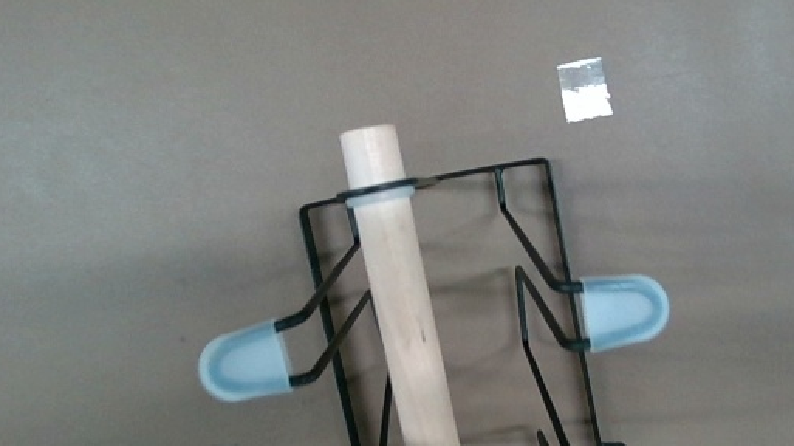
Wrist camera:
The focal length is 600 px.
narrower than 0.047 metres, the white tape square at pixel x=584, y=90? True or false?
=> true
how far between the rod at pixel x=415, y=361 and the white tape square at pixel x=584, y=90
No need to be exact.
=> 0.21 metres
